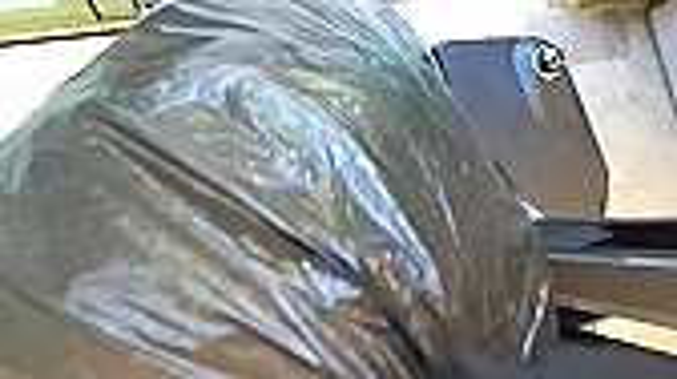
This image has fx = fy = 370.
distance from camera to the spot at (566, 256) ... 20.9 centimeters
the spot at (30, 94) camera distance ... 64.4 centimeters
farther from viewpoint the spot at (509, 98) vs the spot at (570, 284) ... The spot at (509, 98)
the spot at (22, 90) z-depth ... 63.8 centimeters
